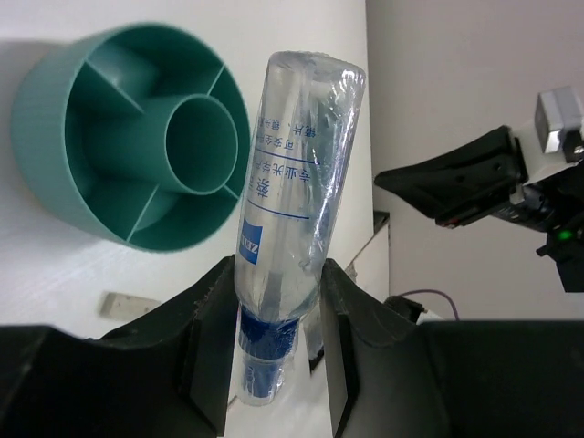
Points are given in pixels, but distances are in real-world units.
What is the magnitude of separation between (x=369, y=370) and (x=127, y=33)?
0.855 feet

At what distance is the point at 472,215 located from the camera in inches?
14.36

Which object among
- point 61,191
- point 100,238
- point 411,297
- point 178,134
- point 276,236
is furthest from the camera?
point 411,297

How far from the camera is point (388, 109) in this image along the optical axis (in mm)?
794

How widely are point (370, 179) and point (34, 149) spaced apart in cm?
65.8

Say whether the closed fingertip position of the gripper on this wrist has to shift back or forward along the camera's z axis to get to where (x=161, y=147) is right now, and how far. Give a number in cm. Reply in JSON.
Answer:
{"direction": "forward", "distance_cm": 5.6}

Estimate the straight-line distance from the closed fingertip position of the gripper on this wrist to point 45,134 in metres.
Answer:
0.147

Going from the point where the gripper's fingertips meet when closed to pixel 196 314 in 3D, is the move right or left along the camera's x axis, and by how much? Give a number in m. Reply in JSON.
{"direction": "left", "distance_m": 0.017}

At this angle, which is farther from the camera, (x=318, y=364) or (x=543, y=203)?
(x=318, y=364)

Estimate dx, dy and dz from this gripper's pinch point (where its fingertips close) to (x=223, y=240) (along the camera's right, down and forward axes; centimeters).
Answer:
(-7.9, 0.6, 27.3)

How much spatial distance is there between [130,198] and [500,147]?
320mm

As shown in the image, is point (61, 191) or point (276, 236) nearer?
point (276, 236)

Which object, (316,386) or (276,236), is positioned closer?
(276,236)

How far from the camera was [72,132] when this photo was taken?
0.832ft

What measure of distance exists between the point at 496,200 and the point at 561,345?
0.358 m

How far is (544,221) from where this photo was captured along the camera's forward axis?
36.6 cm

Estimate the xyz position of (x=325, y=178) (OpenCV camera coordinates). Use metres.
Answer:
(0.009, -0.013, 0.111)

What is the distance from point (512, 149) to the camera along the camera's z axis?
1.091ft

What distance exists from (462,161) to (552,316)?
65.0 cm

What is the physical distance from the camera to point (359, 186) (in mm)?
736

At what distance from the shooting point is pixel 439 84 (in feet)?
2.354

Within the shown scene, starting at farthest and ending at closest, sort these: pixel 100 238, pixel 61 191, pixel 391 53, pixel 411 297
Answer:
pixel 411 297
pixel 391 53
pixel 100 238
pixel 61 191

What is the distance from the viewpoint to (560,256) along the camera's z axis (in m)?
0.370

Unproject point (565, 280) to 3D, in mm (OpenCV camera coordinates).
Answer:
(291, 66, 381)

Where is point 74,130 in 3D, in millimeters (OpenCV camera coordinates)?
(-159, -64, 254)

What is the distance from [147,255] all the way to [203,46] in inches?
7.68

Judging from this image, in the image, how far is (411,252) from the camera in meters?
0.912
